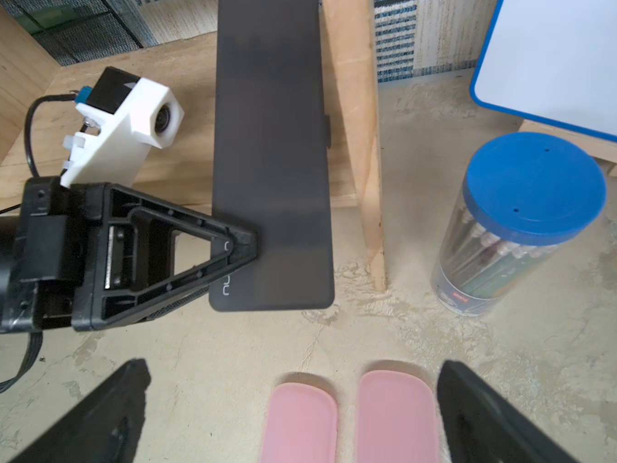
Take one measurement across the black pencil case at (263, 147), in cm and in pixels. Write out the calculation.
Real size ≈ 7.2 cm
Opposite edges: (214, 149), (328, 146)
Size in pixels = sqrt((328 - 214)^2 + (149 - 146)^2) = 114 px
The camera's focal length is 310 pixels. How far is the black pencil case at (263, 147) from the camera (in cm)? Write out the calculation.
Depth = focal length * real size / size in pixels = 310 * 7.2 / 114 = 19.6 cm
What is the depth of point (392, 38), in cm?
49.6
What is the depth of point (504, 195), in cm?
18.2
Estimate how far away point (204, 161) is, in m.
0.251
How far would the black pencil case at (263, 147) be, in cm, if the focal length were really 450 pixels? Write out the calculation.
Depth = focal length * real size / size in pixels = 450 * 7.2 / 114 = 28.4 cm
